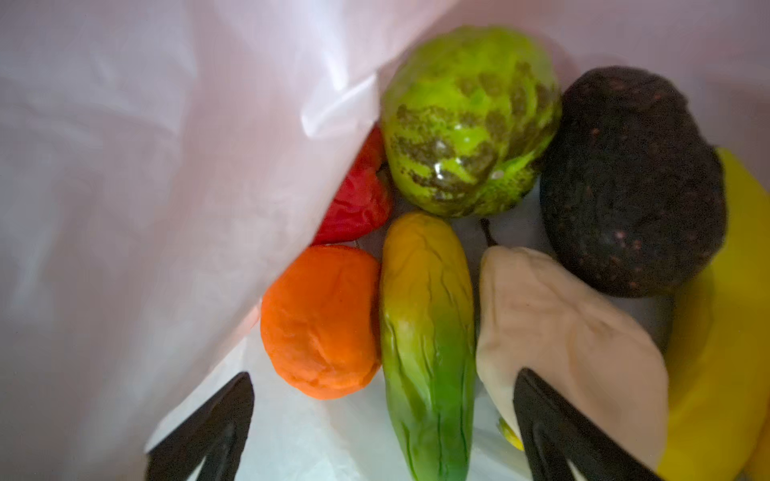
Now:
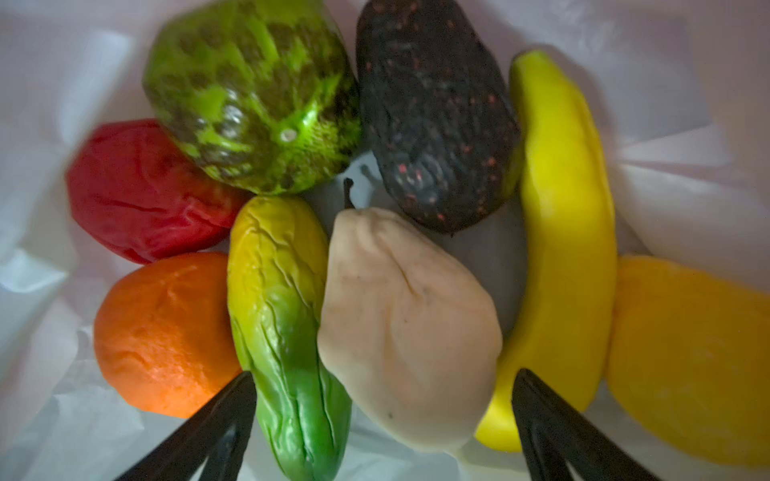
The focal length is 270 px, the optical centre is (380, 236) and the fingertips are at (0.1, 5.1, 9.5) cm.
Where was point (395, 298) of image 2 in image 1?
[575, 327]
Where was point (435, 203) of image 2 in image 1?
[639, 272]
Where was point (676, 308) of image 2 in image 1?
out of view
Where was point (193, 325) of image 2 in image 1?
[358, 315]
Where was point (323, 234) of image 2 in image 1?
[466, 260]
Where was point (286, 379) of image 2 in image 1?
[434, 391]
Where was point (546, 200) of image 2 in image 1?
[724, 282]
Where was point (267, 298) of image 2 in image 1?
[431, 312]
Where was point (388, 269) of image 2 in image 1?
[558, 302]
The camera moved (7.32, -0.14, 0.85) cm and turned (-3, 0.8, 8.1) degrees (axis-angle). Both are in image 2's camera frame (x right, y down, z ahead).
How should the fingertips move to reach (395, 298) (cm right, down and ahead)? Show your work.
In image 1: (575, 327)
Lens distortion: small
Corrected for the turn = (575, 327) rotated by (3, -0.8, -8.1) degrees = (576, 283)
Parallax in x = 576 - 395 = 181 px
Pixels from centre = 576 - 380 = 196 px
Depth = (focal length * move right - pixels from centre * move ahead) / parallax = (270 * 7.32 - 196 * 0.85) / 181 = (1976.4 - 166.6) / 181 = 1809.8 / 181 = 10.0 cm
Right of the camera ~ 0.6 cm
Down from the camera ~ 2.1 cm
Offset = (right, down, depth) - fingertips = (0.6, 2.1, 10.0) - (0.1, 5.1, 9.5) = (0.5, -3.0, 0.5) cm
Would the fingertips close on that exact spot? no
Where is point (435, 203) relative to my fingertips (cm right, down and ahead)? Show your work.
In image 1: (639, 272)
Lens distortion: small
Corrected for the turn = (639, 272) rotated by (3, -0.8, -8.1) degrees = (633, 221)
Parallax in x = 633 - 435 = 198 px
Pixels from centre = 633 - 380 = 253 px
Depth = (focal length * move right - pixels from centre * move ahead) / parallax = (270 * 7.32 - 253 * 0.85) / 198 = (1976.4 - 215.05) / 198 = 1761.35 / 198 = 8.9 cm
Right of the camera = (x - centre x) * depth / focal length = (435 - 380) * 8.9 / 270 = 1.8 cm
Down from the camera = (y - centre y) * depth / focal length = (203 - 236) * 8.9 / 270 = -1.1 cm
Offset = (right, down, depth) - fingertips = (1.8, -1.1, 8.9) - (0.1, 5.1, 9.5) = (1.7, -6.2, -0.6) cm
Would the fingertips close on that exact spot? no
